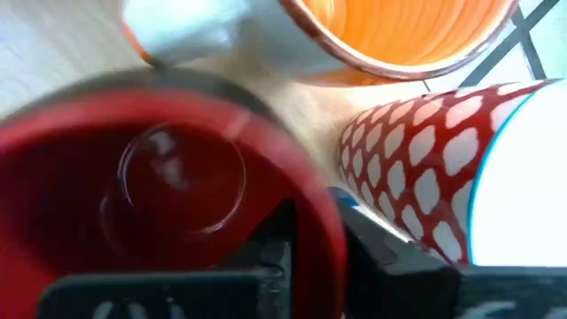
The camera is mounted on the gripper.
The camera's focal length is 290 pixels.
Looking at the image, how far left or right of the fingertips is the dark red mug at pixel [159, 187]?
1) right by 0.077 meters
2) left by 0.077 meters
2)
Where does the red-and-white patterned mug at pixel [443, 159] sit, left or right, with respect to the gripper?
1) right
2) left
1)
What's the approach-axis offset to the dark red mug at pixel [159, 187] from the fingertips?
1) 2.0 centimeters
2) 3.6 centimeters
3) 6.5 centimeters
2)
